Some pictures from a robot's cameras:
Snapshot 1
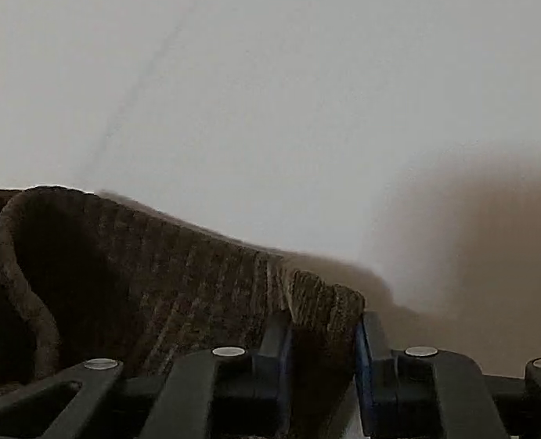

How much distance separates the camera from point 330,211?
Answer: Roughly 18.2 centimeters.
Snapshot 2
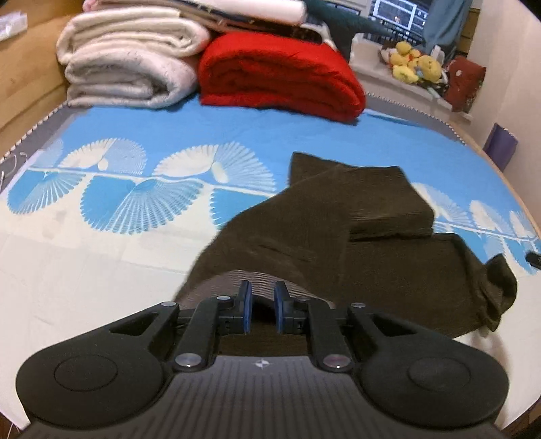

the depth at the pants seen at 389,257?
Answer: Roughly 42.3 centimeters.
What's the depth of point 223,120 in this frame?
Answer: Roughly 72.5 centimeters.
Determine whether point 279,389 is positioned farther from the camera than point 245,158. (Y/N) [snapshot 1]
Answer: N.
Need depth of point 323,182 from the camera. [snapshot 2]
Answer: Roughly 51.4 centimeters.
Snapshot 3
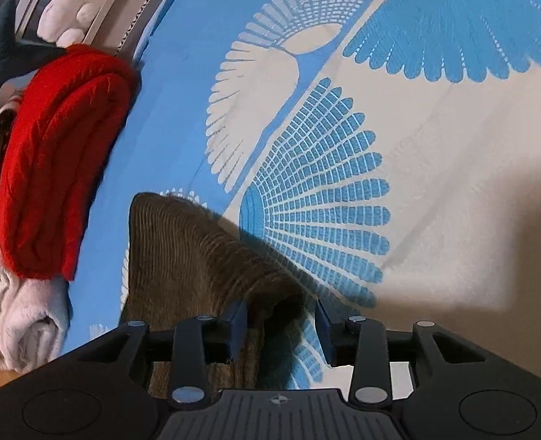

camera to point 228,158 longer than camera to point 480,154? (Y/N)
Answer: Y.
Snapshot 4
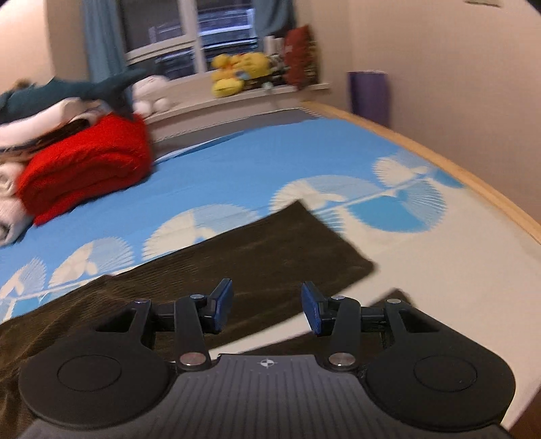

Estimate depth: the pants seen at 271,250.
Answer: Roughly 44.0 centimeters.
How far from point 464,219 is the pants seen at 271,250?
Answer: Roughly 41.6 centimeters.
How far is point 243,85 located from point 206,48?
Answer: Roughly 90.2 centimeters.
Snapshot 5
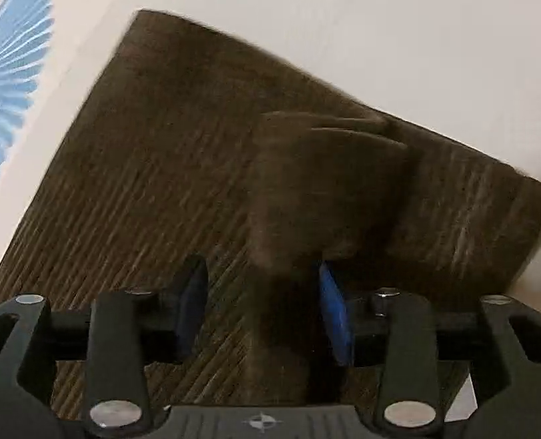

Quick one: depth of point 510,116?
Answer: Roughly 18.9 centimeters.
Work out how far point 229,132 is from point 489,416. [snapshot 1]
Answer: Roughly 14.5 centimeters.
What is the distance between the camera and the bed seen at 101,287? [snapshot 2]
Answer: Roughly 32.6 centimeters.
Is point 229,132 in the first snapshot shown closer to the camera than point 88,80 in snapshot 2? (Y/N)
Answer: Y.
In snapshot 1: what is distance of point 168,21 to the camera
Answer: Roughly 22.2 centimeters.
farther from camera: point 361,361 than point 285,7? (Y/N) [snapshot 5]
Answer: N.
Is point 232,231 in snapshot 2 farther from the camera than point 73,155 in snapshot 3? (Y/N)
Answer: N.
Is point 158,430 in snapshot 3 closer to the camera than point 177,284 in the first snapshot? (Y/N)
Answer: Y.
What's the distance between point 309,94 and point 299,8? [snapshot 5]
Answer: Roughly 6.4 centimeters.
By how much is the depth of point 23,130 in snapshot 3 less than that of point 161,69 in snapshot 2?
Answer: 15.7 centimeters.
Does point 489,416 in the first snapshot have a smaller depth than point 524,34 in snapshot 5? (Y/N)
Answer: Y.
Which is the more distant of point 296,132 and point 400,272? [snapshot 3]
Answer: Point 296,132.
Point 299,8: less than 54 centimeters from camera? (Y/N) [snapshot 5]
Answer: Y.
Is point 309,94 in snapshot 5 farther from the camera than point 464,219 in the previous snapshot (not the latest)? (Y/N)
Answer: N.
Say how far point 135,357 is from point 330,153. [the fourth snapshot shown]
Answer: Roughly 76.6 centimeters.
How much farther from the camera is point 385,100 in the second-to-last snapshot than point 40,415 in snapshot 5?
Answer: 101.1 centimeters.
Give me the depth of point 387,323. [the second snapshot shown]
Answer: Roughly 8.0 centimeters.
